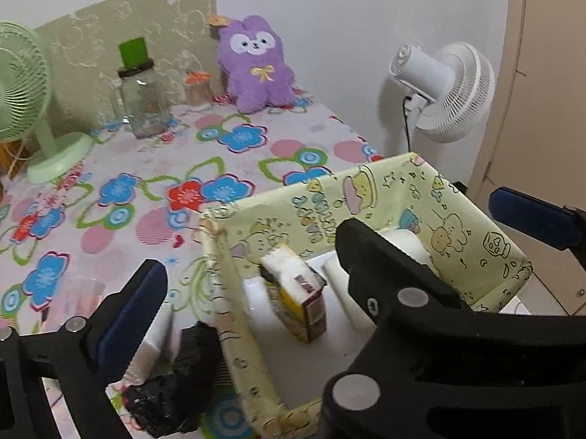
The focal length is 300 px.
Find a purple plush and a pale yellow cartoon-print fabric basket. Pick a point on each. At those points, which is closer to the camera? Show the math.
Purple plush: at (250, 55), depth ≈ 53.4 cm
Pale yellow cartoon-print fabric basket: at (399, 191), depth ≈ 26.3 cm
Comparison: 26.3 < 53.4
Closer: pale yellow cartoon-print fabric basket
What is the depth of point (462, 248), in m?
0.200
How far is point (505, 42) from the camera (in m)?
0.815
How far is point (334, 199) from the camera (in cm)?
23.8
